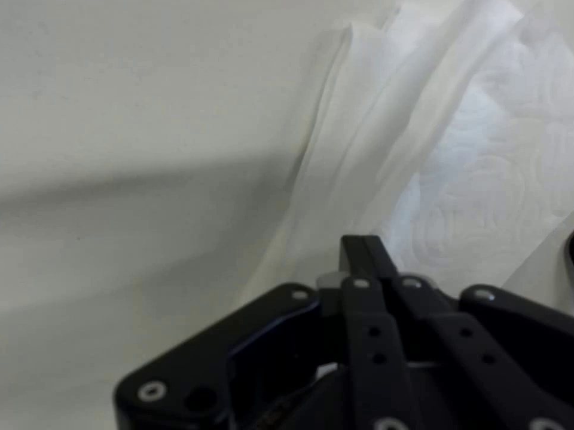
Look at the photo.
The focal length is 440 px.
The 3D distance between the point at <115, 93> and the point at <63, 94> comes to 0.017 metres.
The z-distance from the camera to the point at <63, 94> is 0.152 metres.
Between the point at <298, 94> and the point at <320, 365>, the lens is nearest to the point at <320, 365>.
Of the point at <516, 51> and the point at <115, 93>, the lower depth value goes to the point at <115, 93>.
